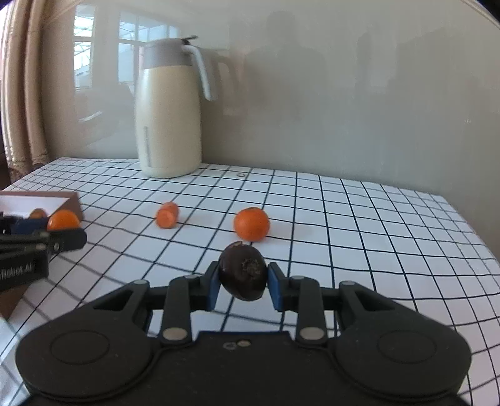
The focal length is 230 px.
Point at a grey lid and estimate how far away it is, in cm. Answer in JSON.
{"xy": [162, 52], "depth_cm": 33.0}
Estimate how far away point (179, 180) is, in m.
0.441
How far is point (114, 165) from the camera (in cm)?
51.9
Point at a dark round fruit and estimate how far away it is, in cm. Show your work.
Position in the image: (242, 265)
Edge pixels: (243, 243), (243, 300)
Span in pixels = 300 - 243 = 57 px
True span ≈ 3.4 cm
Depth = focal length * true span / span in pixels = 230 * 3.4 / 57 = 13.7 cm
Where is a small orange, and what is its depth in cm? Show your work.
Position in the image: (250, 223)
Edge pixels: (234, 228), (269, 221)
Span in pixels = sqrt((269 - 234)^2 + (228 - 221)^2) = 36 px
True span ≈ 4.2 cm
Depth = focal length * true span / span in pixels = 230 * 4.2 / 36 = 26.8 cm
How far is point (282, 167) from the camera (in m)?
0.508
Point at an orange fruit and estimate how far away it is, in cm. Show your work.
Position in the image: (167, 215)
Edge pixels: (164, 228), (170, 201)
Span in pixels = sqrt((170 - 164)^2 + (228 - 201)^2) = 28 px
True span ≈ 3.7 cm
Depth = focal length * true span / span in pixels = 230 * 3.7 / 28 = 30.4 cm
